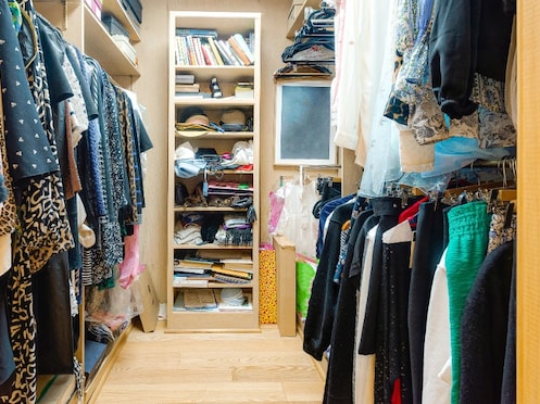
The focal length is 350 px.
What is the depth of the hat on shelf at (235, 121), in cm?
239.6
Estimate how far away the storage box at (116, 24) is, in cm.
201.4
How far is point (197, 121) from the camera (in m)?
2.277
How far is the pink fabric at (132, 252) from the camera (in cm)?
177.7
